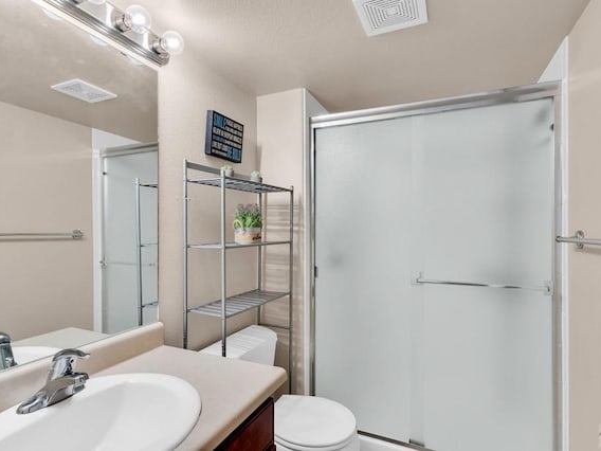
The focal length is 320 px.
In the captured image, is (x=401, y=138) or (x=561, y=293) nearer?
(x=561, y=293)

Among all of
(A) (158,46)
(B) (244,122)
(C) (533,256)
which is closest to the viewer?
(A) (158,46)

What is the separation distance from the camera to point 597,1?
115cm

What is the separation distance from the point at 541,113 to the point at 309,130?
1213 millimetres

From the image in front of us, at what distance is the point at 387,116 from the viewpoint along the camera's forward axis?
1813 millimetres

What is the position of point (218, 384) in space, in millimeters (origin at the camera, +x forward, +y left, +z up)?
(956, 246, -479)

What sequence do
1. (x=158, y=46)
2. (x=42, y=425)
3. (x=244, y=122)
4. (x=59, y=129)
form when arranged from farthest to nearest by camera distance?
(x=244, y=122) > (x=158, y=46) > (x=59, y=129) > (x=42, y=425)

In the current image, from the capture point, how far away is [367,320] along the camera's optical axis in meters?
1.87

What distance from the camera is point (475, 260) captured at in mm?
1644

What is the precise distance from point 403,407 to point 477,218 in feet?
3.66

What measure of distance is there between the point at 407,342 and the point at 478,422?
1.66 feet

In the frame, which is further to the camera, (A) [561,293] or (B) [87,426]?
(A) [561,293]

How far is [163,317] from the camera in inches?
55.5

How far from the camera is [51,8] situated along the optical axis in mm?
1027

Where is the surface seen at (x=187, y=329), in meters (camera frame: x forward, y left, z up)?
(1.52, 0.54, -0.50)

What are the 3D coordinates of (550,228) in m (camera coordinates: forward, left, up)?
(1.51, -1.20, -0.01)

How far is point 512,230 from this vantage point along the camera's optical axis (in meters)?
1.58

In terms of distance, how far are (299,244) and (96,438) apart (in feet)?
4.48

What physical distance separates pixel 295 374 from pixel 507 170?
1682mm

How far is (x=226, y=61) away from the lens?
5.51ft

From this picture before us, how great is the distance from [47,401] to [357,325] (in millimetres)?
1479

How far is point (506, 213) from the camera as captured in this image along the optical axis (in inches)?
62.4

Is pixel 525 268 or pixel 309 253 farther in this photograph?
pixel 309 253
